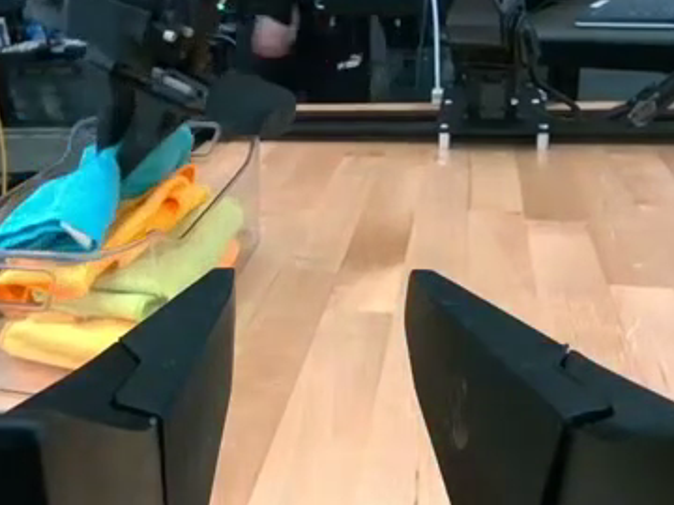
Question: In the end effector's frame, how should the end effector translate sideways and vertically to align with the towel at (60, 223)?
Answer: 132 mm left / 79 mm down

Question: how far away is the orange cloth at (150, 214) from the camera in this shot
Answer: 395 mm

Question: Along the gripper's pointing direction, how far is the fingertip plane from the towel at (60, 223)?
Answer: 224 mm

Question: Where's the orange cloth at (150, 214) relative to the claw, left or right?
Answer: left

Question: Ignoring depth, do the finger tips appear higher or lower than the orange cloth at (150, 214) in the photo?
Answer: lower

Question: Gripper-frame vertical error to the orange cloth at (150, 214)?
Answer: 92 mm down

